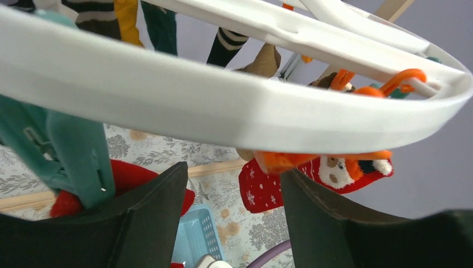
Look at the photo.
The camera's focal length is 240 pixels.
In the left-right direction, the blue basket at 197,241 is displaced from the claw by 8 cm left.
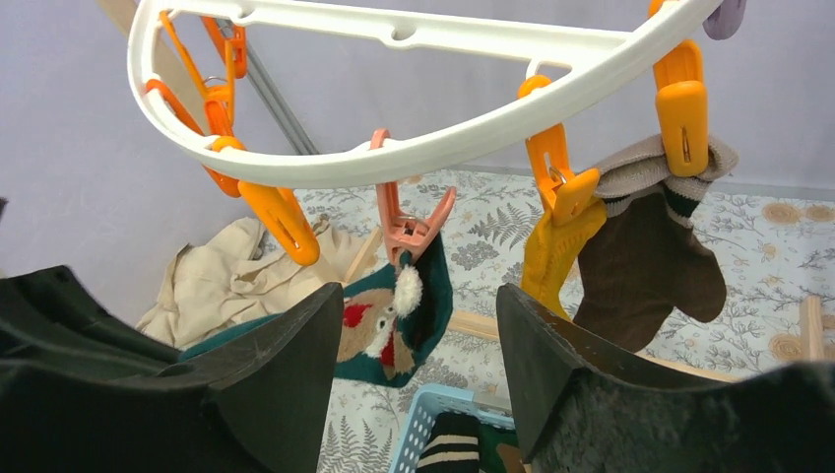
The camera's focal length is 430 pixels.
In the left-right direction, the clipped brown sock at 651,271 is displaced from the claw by 13 cm right.
